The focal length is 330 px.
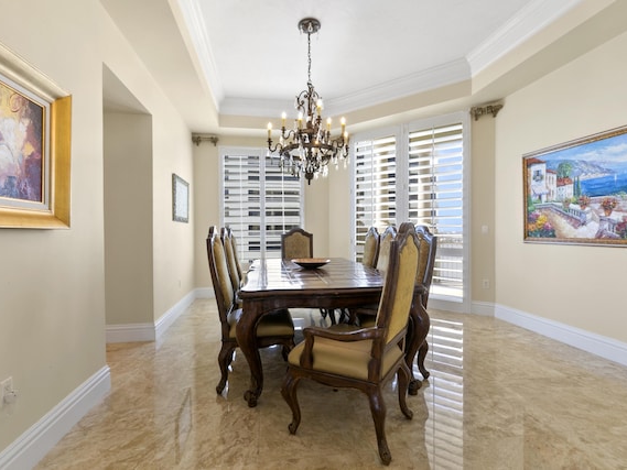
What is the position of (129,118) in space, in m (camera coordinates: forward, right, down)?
(3.28, -1.89, -1.19)

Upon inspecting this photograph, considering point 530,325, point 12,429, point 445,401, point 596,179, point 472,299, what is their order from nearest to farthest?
point 12,429 → point 445,401 → point 596,179 → point 530,325 → point 472,299

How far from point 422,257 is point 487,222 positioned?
2490mm

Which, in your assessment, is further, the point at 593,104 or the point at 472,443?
the point at 593,104

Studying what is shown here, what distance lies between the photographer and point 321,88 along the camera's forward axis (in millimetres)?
4771

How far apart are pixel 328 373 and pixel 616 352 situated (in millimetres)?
2815

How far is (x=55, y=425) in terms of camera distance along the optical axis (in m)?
1.70

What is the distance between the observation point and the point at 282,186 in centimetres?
570

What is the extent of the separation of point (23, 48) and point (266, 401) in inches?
91.9

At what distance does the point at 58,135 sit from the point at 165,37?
4.61 feet

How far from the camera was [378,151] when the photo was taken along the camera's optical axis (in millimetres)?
5178

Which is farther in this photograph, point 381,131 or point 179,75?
point 381,131

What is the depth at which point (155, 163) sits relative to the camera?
3.47 metres

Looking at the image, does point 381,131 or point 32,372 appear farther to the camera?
point 381,131

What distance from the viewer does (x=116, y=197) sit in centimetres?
328

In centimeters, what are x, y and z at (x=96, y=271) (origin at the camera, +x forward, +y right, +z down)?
(222, -151, 25)

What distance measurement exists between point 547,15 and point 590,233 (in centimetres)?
202

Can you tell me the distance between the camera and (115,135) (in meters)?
3.25

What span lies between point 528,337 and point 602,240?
47.2 inches

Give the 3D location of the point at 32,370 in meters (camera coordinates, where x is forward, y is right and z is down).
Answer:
(1.56, -1.38, 0.67)

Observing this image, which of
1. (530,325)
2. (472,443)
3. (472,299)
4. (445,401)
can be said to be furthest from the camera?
(472,299)

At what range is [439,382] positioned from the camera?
2.44 metres

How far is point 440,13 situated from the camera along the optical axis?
3110 mm
